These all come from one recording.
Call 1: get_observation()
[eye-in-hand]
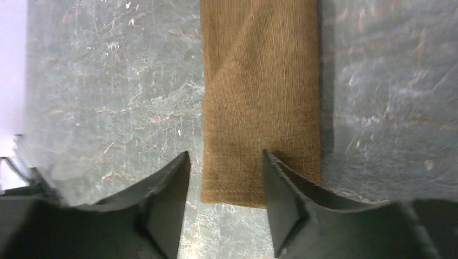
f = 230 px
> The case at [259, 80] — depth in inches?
5.7
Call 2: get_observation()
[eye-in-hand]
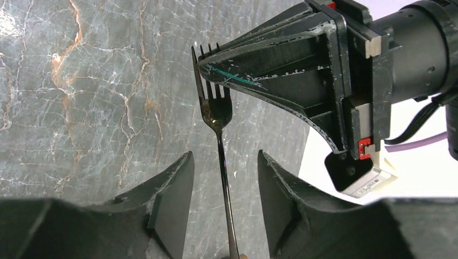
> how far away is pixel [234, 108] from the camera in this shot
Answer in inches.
15.4
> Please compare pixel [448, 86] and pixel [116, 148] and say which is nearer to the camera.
pixel [448, 86]
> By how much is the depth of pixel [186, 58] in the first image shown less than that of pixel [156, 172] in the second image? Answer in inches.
2.0
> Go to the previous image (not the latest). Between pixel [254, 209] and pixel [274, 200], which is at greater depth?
pixel [254, 209]
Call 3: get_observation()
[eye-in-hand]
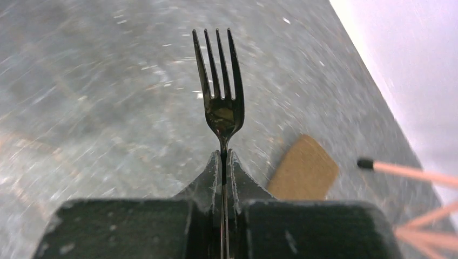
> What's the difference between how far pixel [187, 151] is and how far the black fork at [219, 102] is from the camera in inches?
5.1
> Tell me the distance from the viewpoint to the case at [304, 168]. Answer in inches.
12.2
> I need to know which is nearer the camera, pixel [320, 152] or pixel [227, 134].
pixel [227, 134]
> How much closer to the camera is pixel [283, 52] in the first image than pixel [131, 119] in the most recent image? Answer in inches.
4.6
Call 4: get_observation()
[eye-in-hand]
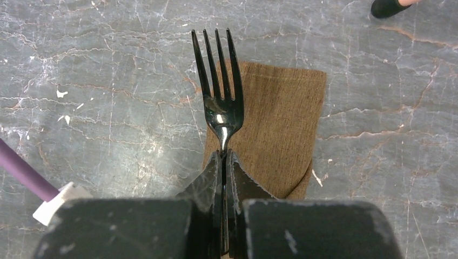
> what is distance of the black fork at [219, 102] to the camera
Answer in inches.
5.5
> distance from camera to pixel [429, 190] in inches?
7.8
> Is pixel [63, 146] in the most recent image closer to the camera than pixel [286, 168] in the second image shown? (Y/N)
Y
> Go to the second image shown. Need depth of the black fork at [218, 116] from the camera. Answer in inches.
6.7
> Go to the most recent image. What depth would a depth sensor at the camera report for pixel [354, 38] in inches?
8.1
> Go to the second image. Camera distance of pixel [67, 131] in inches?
7.7
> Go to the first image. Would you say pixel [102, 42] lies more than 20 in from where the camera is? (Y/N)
N
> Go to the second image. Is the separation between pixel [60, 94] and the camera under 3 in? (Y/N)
N
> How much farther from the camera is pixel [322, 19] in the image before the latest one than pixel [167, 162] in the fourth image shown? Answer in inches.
9.3
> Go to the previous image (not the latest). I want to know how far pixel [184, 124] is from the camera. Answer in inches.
11.0
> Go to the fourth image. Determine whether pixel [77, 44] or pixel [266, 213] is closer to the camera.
pixel [266, 213]
